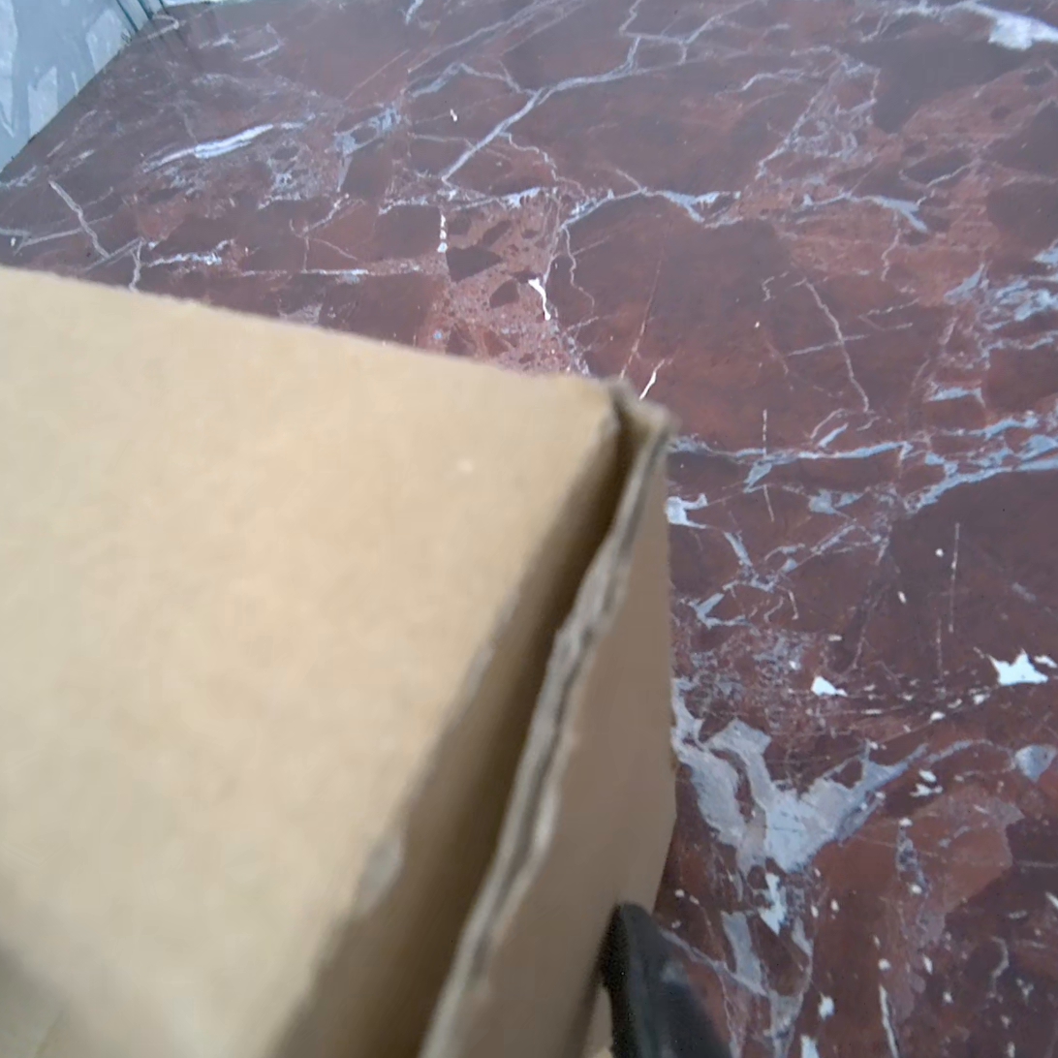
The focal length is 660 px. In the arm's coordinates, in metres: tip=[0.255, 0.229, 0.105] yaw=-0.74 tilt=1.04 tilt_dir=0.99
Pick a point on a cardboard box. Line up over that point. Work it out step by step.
Cardboard box: at (189, 602)
Spot straight below the gripper: (610, 963)
Offset right in the image ~ -0.013 m
Offset up in the image ~ 0.020 m
Image right, in the arm's axes = (cos(yaw), sin(yaw)) = (cos(-0.74), sin(-0.74)) = (0.738, -0.674)
Image up, in the arm's axes = (-sin(yaw), cos(yaw)) = (0.674, 0.738)
Move = offset right * image right + offset up * image up = -0.013 * (0.738, -0.674) + 0.020 * (0.674, 0.738) = (0.004, 0.024) m
Target = tip + move = (0.255, 0.229) + (0.004, 0.024) = (0.259, 0.253) m
Distance to move = sqrt(0.004**2 + 0.024**2) = 0.024 m
Lined up before moving (within 0.02 m)? 0.024 >= 0.02, so no
